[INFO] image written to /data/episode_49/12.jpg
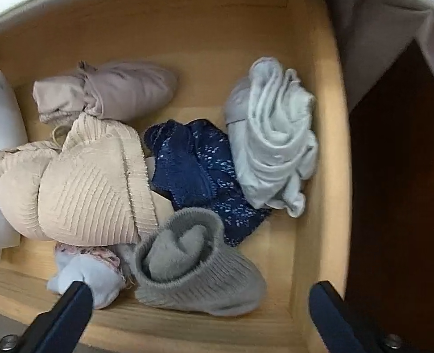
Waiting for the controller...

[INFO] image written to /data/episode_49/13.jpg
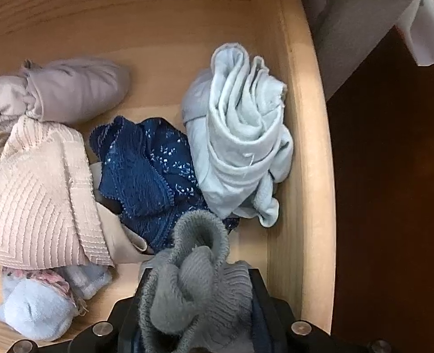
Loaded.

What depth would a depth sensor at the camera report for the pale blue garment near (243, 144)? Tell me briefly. Its depth is about 11.0 centimeters.
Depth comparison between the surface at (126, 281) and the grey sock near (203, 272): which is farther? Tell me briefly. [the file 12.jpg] The surface at (126, 281) lies farther out.
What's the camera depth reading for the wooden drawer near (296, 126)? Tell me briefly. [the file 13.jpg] 12.3 centimeters.
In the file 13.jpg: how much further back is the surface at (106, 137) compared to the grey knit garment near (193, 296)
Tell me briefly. 6.3 centimeters behind.
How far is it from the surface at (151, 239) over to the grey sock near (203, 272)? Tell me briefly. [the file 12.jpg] The distance is about 3.4 centimeters.
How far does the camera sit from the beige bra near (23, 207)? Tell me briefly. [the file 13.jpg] That's 11.1 centimeters.
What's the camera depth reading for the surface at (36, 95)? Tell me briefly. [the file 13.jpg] Roughly 12.9 centimeters from the viewpoint.
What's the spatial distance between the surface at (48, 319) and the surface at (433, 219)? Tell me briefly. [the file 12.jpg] Estimated: 28.8 centimeters.
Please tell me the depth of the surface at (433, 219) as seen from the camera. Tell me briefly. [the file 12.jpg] Estimated at 19.7 centimeters.
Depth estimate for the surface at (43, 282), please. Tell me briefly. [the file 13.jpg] That's 13.0 centimeters.
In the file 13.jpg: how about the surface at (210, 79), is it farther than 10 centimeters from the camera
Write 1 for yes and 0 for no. 1
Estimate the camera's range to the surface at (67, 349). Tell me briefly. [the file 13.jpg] Estimated at 5.7 centimeters.
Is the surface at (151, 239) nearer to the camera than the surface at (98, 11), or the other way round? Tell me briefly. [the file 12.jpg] The surface at (151, 239) is closest.
